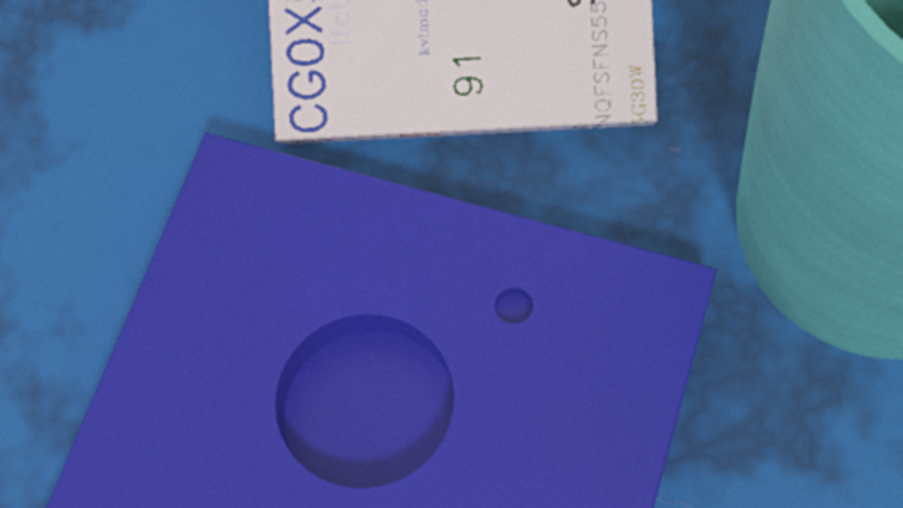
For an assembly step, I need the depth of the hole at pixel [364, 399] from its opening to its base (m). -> 0.012 m.
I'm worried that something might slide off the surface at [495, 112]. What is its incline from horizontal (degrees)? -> 22 degrees.
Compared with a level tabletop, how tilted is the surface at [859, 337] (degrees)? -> 86 degrees.
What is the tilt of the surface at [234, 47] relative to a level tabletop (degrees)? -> 0 degrees.
